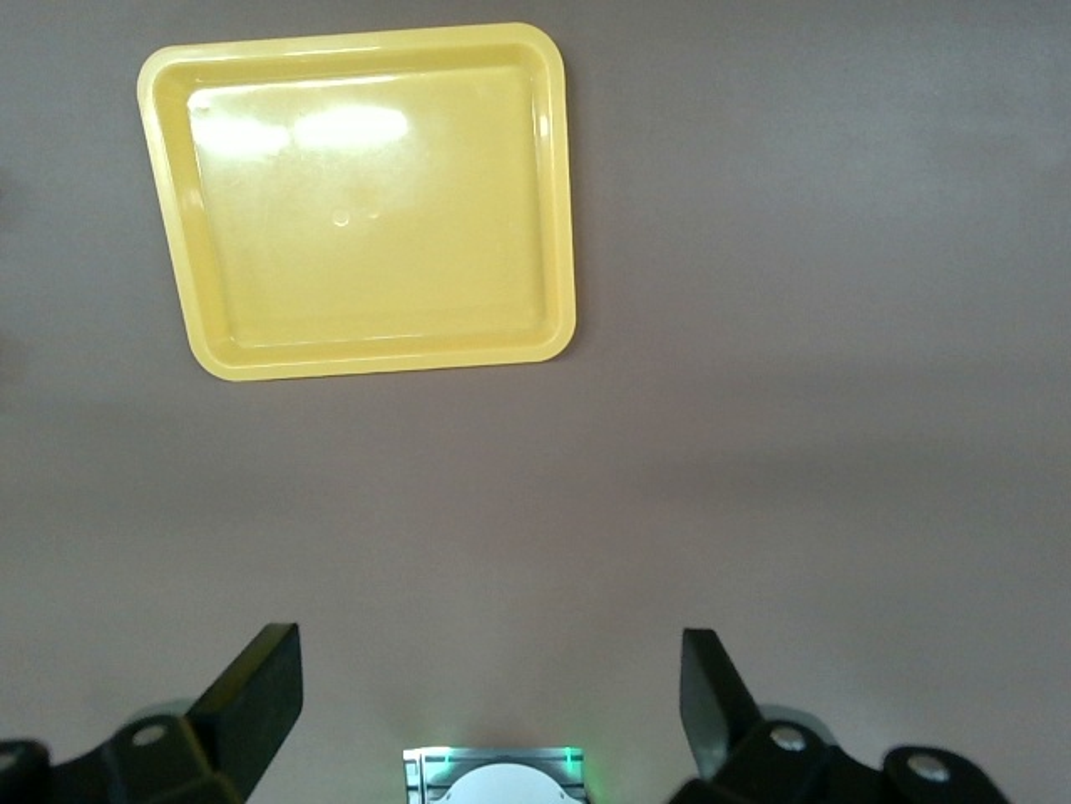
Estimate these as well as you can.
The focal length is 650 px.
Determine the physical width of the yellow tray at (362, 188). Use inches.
roughly 13.2 in
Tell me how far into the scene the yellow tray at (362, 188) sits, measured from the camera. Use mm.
roughly 549 mm
